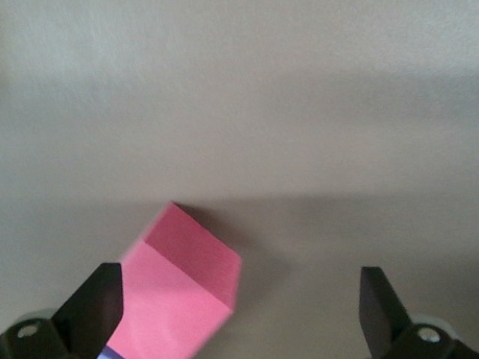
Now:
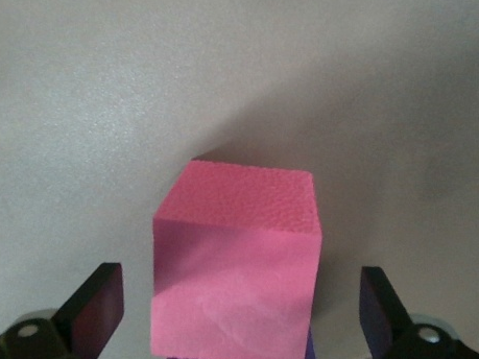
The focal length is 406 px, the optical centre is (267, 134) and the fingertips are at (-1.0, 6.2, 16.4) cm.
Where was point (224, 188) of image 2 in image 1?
[187, 239]
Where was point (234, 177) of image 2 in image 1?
[195, 234]
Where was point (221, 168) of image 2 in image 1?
[189, 221]
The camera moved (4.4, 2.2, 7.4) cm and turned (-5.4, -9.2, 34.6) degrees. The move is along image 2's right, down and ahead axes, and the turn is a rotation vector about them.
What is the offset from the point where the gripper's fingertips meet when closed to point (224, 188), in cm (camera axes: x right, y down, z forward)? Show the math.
In image 1: (187, 239)
Lens distortion: small
Corrected for the turn = (187, 239) rotated by (5.4, 9.2, -34.6) degrees = (311, 208)
Shift in x = 311 - 224 = 87 px
Pixels from centre = 311 - 267 = 44 px
Depth = (focal length · move right - pixels from centre · move ahead) / shift = (406 · 4.4 - 44 · 7.4) / 87 = (1786.4 - 325.6) / 87 = 1460.8 / 87 = 16.8 cm
Right of the camera = (x - centre x) · depth / focal length = (224 - 267) · 16.8 / 406 = -1.8 cm
Down from the camera = (y - centre y) · depth / focal length = (188 - 134) · 16.8 / 406 = 2.2 cm
Offset = (right, down, depth) - fingertips = (-1.8, 2.2, 16.8) - (-1.0, 6.2, 16.4) = (-0.8, -4.0, 0.4) cm
Is that point where the fingertips would close? no
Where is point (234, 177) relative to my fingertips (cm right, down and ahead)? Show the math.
In image 1: (195, 234)
Lens distortion: small
Corrected for the turn = (195, 234) rotated by (5.4, 9.2, -34.6) degrees = (314, 200)
Shift in x = 314 - 234 = 80 px
Pixels from centre = 314 - 267 = 47 px
Depth = (focal length · move right - pixels from centre · move ahead) / shift = (406 · 4.4 - 47 · 7.4) / 80 = (1786.4 - 347.8) / 80 = 1438.6 / 80 = 18.0 cm
Right of the camera = (x - centre x) · depth / focal length = (234 - 267) · 18.0 / 406 = -1.5 cm
Down from the camera = (y - centre y) · depth / focal length = (177 - 134) · 18.0 / 406 = 1.9 cm
Offset = (right, down, depth) - fingertips = (-1.5, 1.9, 18.0) - (-1.0, 6.2, 16.4) = (-0.5, -4.3, 1.6) cm
Is that point where the fingertips would close? no
